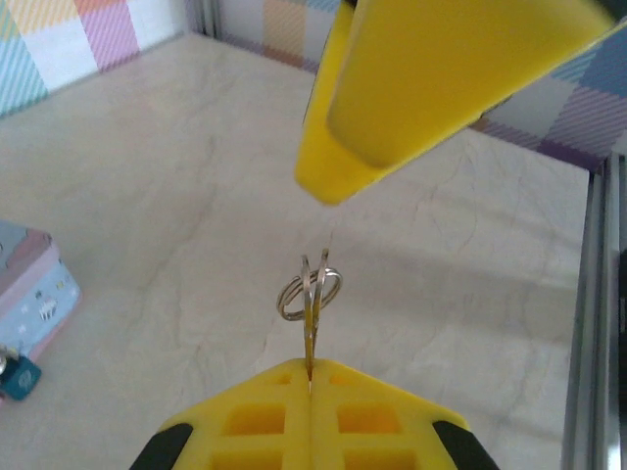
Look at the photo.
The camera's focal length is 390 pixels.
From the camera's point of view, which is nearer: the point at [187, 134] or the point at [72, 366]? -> the point at [72, 366]
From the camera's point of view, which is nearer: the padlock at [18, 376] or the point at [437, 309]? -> the padlock at [18, 376]
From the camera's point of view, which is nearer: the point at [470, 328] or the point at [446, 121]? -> the point at [446, 121]
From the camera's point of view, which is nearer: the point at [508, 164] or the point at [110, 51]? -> the point at [508, 164]
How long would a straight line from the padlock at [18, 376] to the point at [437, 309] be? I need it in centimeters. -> about 33.9 centimetres
